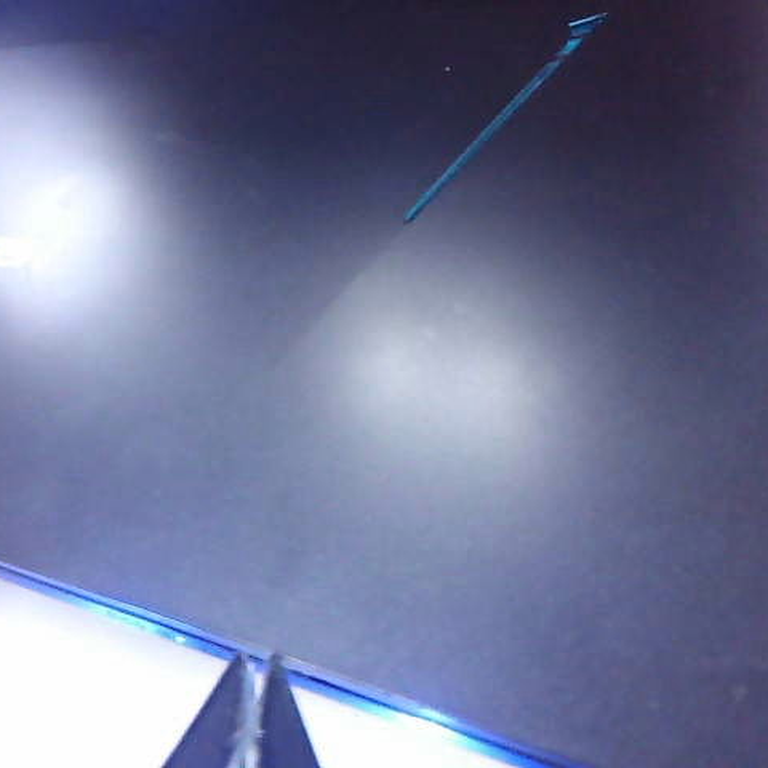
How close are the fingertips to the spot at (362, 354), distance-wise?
2.3 in
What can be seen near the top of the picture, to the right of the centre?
It is a thin, straight, teal strip or line running diagonally, with a small bent piece at its upper end.
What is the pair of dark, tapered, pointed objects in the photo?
They appear to be the fingers of the gripper.
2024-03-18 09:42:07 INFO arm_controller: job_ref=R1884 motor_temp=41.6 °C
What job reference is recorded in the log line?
The job reference recorded is R1884.
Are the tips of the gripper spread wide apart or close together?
Close together
